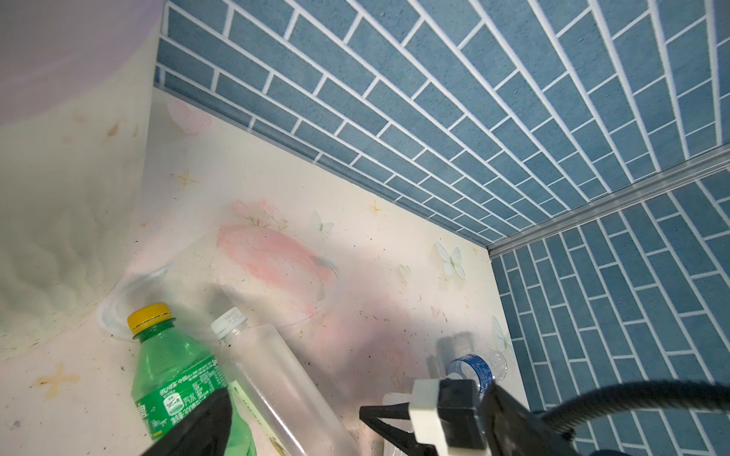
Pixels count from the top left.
> how far is the bottle at pixel x=178, y=374 off the gripper centerline, left or right? (in cm) Round it.
left 14 centimetres
> Given the gripper's current pointing direction, how far ahead of the fingertips is the bottle at pixel x=178, y=374? (in cm) Round it.
8 centimetres
